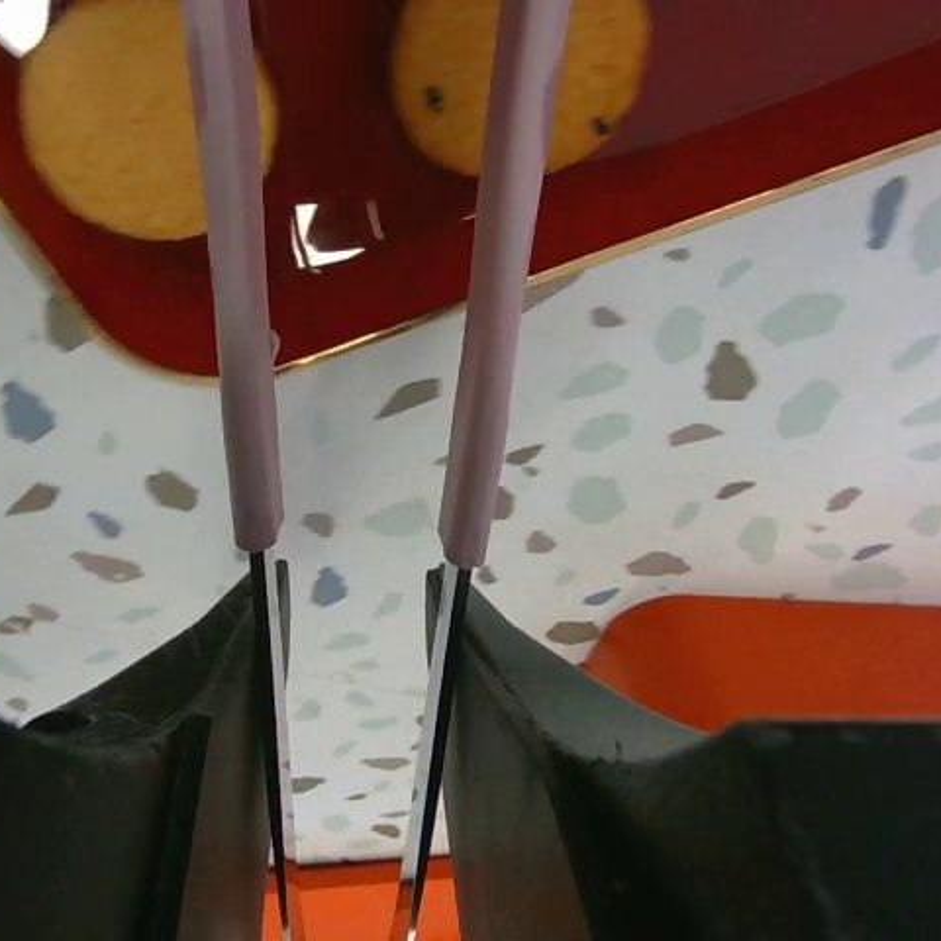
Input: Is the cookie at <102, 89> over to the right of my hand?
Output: No
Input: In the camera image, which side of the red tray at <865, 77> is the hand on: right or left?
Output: left
